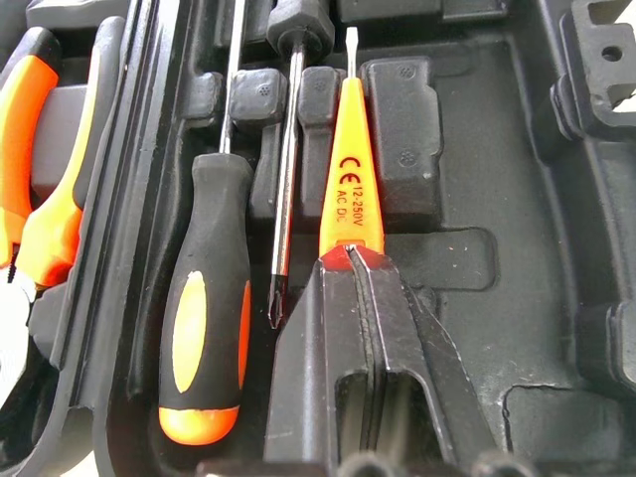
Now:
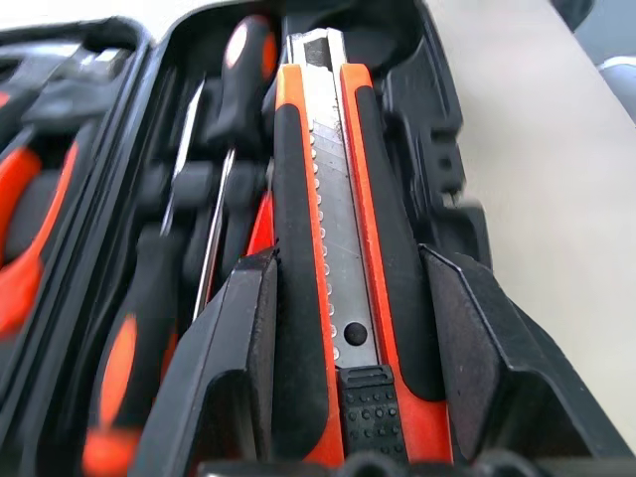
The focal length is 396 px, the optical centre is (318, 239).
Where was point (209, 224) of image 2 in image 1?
[279, 143]
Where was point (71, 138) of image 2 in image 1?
[90, 37]
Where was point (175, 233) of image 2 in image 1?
[237, 156]
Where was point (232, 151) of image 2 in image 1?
[299, 46]
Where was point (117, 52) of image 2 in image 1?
out of view
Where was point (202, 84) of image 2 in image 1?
out of view
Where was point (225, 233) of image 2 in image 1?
[300, 155]
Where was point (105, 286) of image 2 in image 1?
[159, 225]
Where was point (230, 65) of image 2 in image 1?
out of view
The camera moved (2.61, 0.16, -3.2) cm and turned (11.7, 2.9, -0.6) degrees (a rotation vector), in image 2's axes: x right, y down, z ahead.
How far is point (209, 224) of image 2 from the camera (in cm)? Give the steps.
Match in image 1: (279, 143)
Lens distortion: small
Corrected for the turn = (279, 143) rotated by (-11.7, -2.9, 0.6) degrees = (261, 225)
Shift in x = 261 - 209 = 52 px
Pixels from centre = 261 - 318 = -57 px
Depth = (focal length * move right - pixels from centre * move ahead) / shift = (396 * 2.61 - (-57) * (-3.2)) / 52 = (1033.56 - 182.4) / 52 = 851.16 / 52 = 16.4 cm
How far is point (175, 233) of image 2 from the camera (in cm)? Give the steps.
Match in image 1: (237, 156)
Lens distortion: small
Corrected for the turn = (237, 156) rotated by (-11.7, -2.9, 0.6) degrees = (218, 237)
Shift in x = 218 - 175 = 43 px
Pixels from centre = 218 - 318 = -100 px
Depth = (focal length * move right - pixels from centre * move ahead) / shift = (396 * 2.61 - (-100) * (-3.2)) / 43 = (1033.56 - 320) / 43 = 713.56 / 43 = 16.6 cm
